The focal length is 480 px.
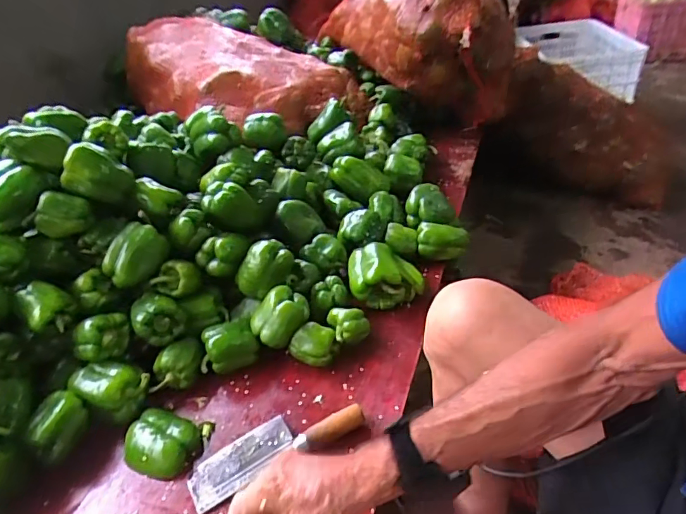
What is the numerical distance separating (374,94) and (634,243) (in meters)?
0.82

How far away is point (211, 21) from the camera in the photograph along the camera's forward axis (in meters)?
1.30

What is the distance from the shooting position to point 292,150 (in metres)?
1.01

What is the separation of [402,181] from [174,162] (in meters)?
0.47

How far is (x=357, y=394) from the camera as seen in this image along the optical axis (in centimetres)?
64.6

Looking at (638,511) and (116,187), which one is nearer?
(638,511)

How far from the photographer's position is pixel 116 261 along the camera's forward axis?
2.224 feet

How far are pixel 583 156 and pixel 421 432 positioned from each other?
1.31 metres

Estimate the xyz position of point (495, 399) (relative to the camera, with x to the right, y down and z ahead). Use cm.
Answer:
(12.3, 11.5, 38.3)

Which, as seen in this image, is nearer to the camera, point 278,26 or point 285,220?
point 285,220

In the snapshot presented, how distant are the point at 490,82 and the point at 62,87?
1.26 meters

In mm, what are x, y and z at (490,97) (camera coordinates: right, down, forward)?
(404, -438, 1309)

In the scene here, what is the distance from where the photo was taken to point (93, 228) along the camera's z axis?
27.84 inches

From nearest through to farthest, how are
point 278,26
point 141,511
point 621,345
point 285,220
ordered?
point 621,345 < point 141,511 < point 285,220 < point 278,26

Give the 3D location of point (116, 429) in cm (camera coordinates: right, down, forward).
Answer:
(-29.9, 22.8, 63.0)

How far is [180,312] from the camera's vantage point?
2.278 ft

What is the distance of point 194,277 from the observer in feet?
2.31

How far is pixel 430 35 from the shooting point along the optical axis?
1152mm

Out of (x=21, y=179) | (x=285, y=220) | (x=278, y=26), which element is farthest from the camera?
(x=278, y=26)

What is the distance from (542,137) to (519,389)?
3.817ft

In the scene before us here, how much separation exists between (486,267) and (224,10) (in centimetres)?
104.3

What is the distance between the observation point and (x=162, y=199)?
0.73 meters

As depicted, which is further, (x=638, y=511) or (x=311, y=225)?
(x=311, y=225)
